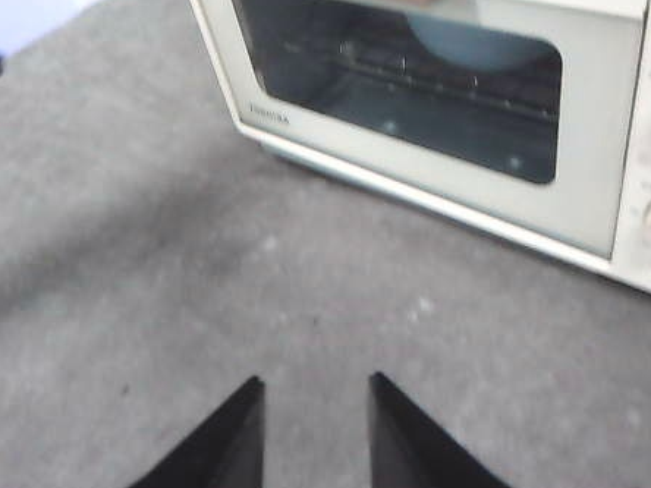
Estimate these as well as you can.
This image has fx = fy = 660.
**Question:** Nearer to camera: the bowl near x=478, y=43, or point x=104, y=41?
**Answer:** the bowl near x=478, y=43

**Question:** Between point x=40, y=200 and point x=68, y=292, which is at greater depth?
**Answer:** point x=40, y=200

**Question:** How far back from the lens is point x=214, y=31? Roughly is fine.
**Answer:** 0.45m

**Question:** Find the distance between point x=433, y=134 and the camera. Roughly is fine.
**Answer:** 0.39m

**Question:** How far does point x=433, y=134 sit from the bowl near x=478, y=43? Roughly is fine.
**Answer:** 0.07m

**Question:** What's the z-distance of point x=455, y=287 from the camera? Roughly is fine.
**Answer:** 0.41m

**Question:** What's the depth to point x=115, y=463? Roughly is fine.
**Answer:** 0.37m

